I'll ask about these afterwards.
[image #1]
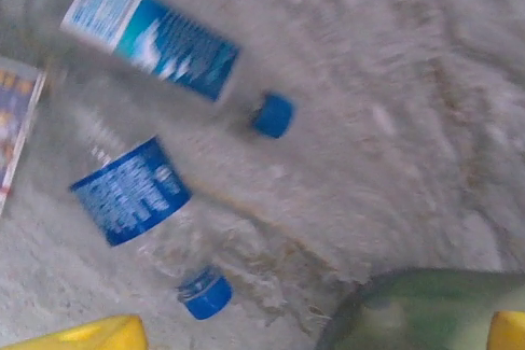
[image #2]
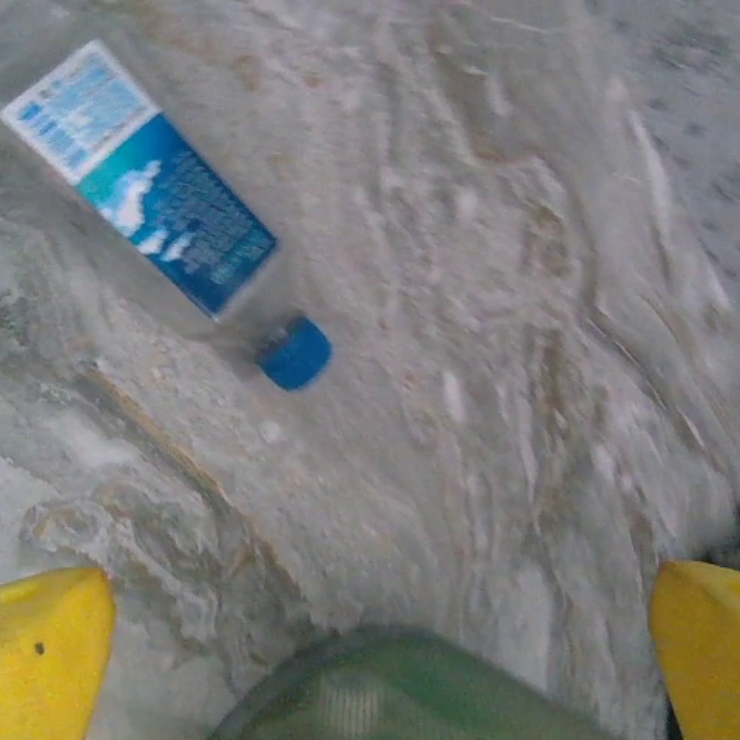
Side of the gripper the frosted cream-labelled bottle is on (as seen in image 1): left
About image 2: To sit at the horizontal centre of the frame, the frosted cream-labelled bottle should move right.
